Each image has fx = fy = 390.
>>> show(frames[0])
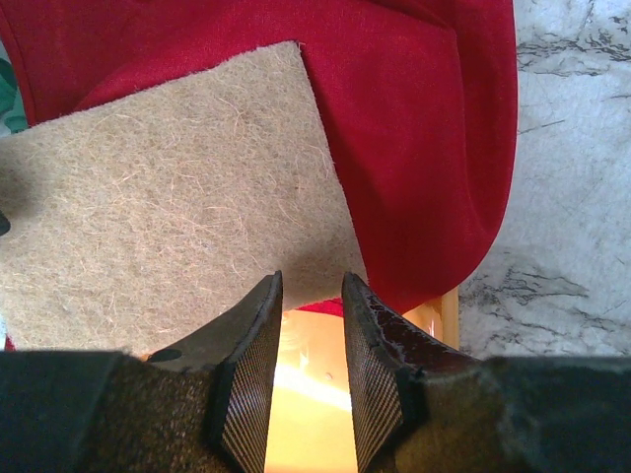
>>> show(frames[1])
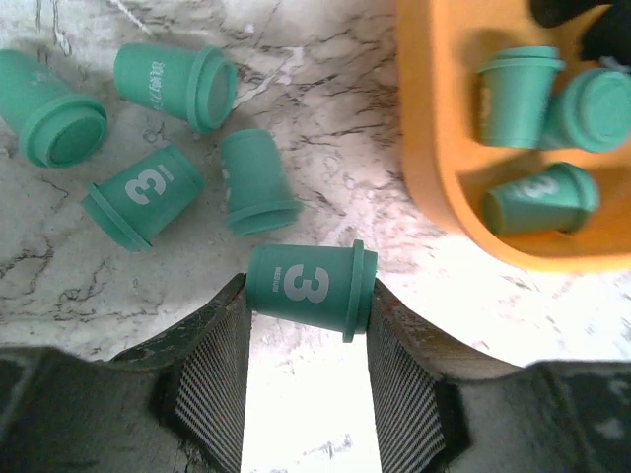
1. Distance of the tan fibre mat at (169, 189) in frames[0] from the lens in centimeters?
Estimated at 15.0 cm.
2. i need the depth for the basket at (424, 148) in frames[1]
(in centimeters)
Estimated at 15.1 cm.
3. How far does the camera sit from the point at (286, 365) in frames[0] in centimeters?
It's about 22.0 cm away.
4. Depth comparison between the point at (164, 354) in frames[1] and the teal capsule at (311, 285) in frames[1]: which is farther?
the teal capsule at (311, 285) in frames[1]
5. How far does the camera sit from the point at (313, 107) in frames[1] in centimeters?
Roughly 19.2 cm.
